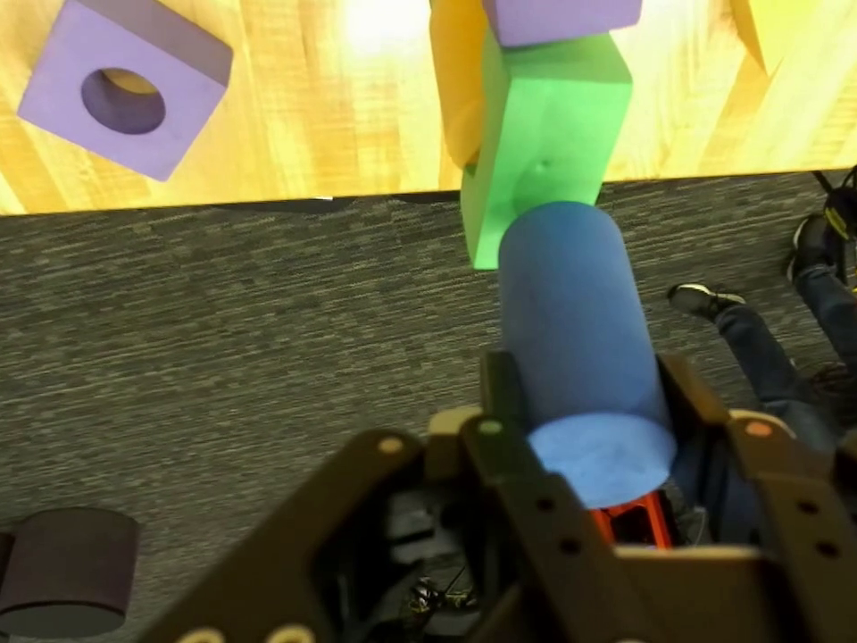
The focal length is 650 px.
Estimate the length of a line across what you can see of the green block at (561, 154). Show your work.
Real size: about 3.9 cm
Opposite edges: (482, 142), (608, 162)
Size in the image = sqrt((608 - 482)^2 + (162 - 142)^2) = 128 px
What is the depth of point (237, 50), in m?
0.36
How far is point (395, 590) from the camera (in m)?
0.12
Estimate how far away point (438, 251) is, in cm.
211.4
